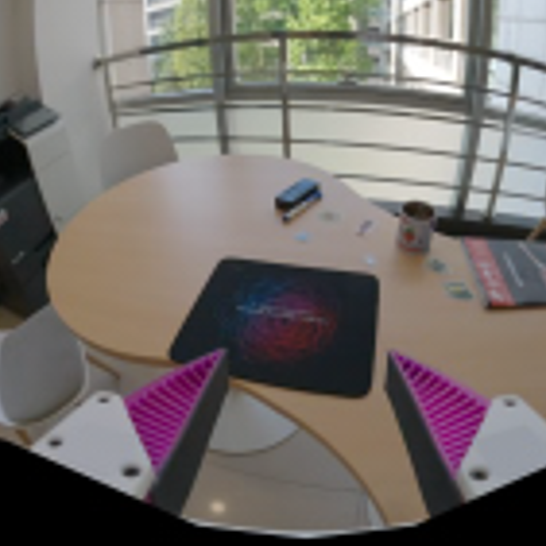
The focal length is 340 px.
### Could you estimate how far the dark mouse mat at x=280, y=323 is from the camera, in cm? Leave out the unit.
53.0

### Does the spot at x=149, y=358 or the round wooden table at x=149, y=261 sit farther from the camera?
round wooden table at x=149, y=261

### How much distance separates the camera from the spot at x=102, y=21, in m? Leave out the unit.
1.674

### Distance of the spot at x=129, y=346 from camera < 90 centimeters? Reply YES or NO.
YES

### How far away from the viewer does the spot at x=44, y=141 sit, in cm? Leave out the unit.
122.8

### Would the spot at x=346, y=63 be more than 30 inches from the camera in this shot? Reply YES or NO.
YES

